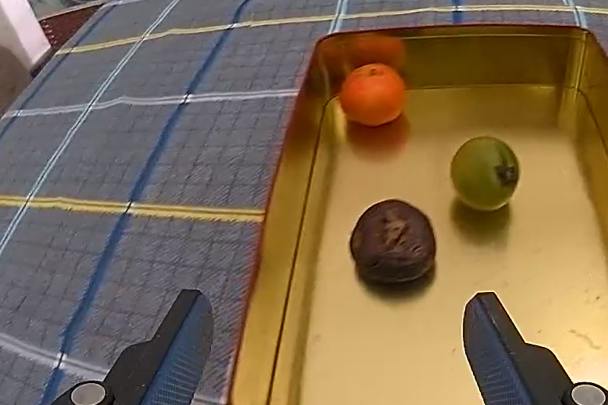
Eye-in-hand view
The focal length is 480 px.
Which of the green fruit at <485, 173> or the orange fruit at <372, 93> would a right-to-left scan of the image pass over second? the orange fruit
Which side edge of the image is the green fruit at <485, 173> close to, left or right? right
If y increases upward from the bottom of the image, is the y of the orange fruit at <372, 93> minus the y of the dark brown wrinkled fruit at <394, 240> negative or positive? positive
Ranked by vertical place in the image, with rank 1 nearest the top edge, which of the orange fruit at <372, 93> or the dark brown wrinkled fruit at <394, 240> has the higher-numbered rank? the dark brown wrinkled fruit
